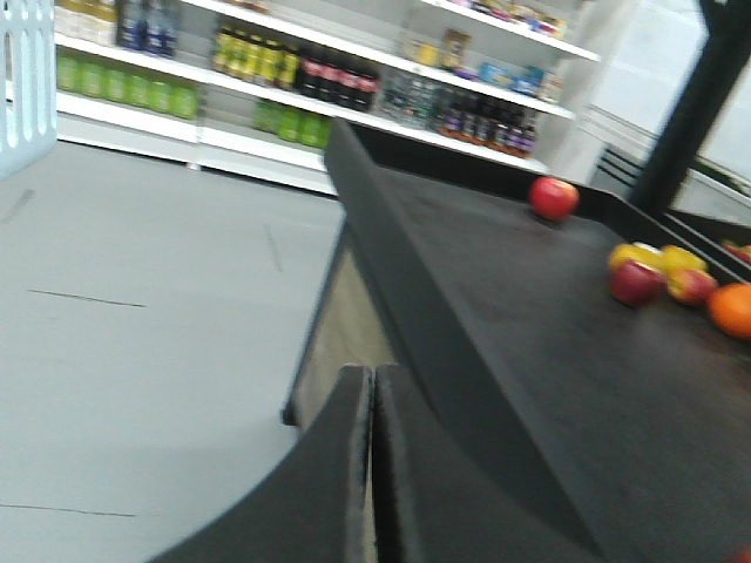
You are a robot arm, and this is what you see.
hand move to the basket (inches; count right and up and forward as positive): [-8.6, 2.9, 11.9]
